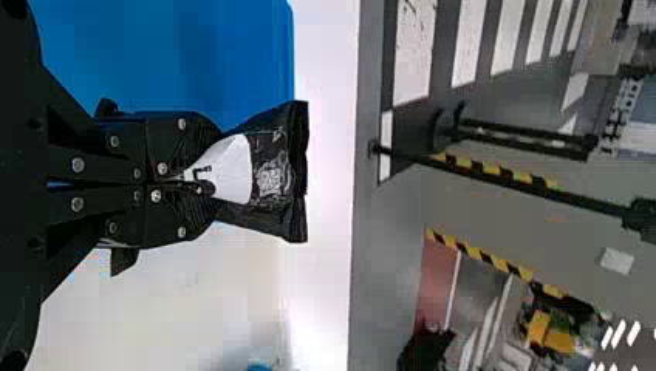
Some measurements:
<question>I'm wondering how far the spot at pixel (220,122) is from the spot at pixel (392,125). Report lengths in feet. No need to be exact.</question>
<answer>6</answer>
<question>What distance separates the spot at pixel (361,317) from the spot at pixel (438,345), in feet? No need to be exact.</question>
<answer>4</answer>
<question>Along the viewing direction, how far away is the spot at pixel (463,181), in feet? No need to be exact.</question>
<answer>8</answer>
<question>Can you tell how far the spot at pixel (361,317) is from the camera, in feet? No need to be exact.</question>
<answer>8</answer>
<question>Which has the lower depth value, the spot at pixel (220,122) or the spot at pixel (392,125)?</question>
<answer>spot at pixel (220,122)</answer>
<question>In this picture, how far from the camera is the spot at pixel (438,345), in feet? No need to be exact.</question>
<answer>10</answer>
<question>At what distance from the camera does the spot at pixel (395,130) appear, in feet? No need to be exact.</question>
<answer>7</answer>
